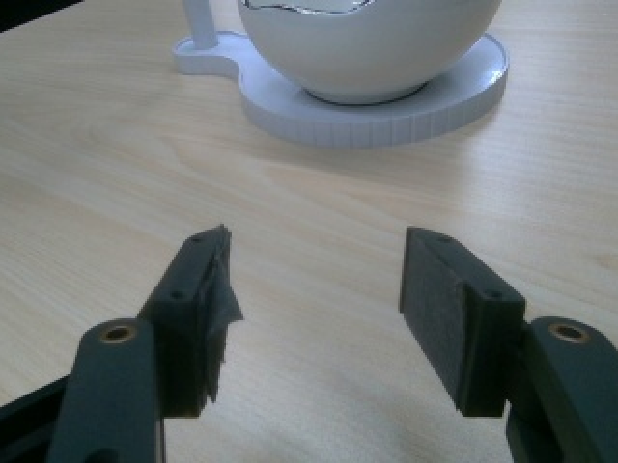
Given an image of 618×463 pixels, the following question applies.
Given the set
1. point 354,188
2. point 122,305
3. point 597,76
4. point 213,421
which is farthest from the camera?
point 597,76

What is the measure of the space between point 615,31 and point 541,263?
22.7cm

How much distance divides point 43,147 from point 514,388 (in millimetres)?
303

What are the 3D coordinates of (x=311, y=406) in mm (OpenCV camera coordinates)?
(1, 53, 128)

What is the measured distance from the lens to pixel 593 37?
11.43 inches

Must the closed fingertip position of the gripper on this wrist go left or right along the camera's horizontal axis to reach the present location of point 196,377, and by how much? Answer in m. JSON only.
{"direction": "left", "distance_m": 0.020}

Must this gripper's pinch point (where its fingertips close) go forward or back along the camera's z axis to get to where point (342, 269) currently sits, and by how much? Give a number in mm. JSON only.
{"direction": "forward", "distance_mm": 54}

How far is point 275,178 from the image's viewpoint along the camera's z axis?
21.5cm

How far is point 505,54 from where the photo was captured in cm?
25.5

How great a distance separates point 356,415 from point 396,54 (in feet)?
0.49

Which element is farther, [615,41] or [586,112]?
[615,41]

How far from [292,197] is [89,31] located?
41.2cm

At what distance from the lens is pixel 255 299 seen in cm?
16.0

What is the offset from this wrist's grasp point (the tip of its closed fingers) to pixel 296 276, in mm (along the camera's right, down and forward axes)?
(-5, 11, 54)

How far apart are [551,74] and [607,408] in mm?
260

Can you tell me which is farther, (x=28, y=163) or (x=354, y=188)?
(x=28, y=163)

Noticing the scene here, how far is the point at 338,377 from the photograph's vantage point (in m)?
0.13

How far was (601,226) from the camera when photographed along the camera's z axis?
17.0 centimetres

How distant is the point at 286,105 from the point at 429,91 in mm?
79

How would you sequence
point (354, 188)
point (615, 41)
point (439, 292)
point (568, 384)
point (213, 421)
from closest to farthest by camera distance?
point (568, 384)
point (439, 292)
point (213, 421)
point (354, 188)
point (615, 41)

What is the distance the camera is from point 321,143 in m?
0.23

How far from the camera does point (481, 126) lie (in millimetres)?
229

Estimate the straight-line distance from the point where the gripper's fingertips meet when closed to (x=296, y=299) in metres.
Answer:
0.05

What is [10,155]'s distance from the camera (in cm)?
26.8

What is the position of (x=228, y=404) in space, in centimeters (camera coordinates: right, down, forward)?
(-2.5, 5.4, 13.1)

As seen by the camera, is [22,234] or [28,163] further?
[28,163]

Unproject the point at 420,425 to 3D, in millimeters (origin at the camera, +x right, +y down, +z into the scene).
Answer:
(31, 55, 122)
